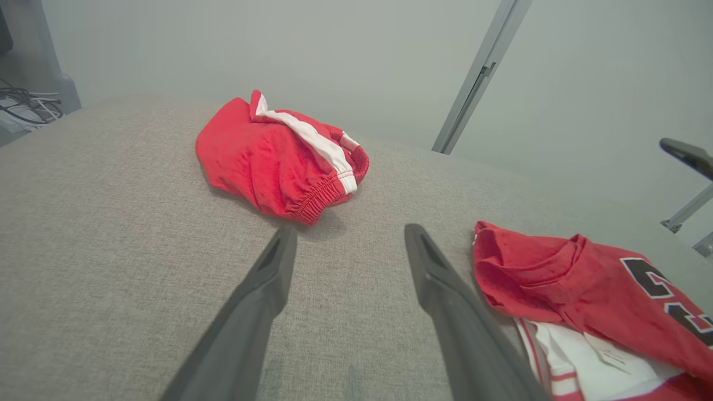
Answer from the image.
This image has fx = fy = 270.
<question>Find the difference in distance from the camera, point (265, 36) versus point (238, 142). [m] Roughly is fine.</question>
<answer>Behind point (238, 142), at a greater camera distance, sits point (265, 36), by 0.36 m.</answer>
<question>which one closer to camera, point (589, 222) or point (436, 365)?</question>
<answer>Depth-wise, of point (589, 222) and point (436, 365), the nearer is point (436, 365).</answer>
<question>What's the as-the-crow-flies distance from point (238, 142) to point (508, 33) (m)? Roughly is fine.</question>
<answer>The 3D distance between point (238, 142) and point (508, 33) comes to 0.69 m.</answer>
<question>Which is the more faraway one, point (318, 157) or point (508, 33)?</question>
<answer>Of the pair point (318, 157) and point (508, 33), the one farther out is point (508, 33).</answer>
<question>what is distance of point (67, 98) to the camera
[m] Roughly is fine.</question>
<answer>Judging by eye, point (67, 98) is 0.68 m from the camera.</answer>
<question>How far do you reckon point (589, 222) is from point (436, 365) (m)? Roughly is fine.</question>
<answer>Point (436, 365) lies at a distance from point (589, 222) of about 0.37 m.</answer>
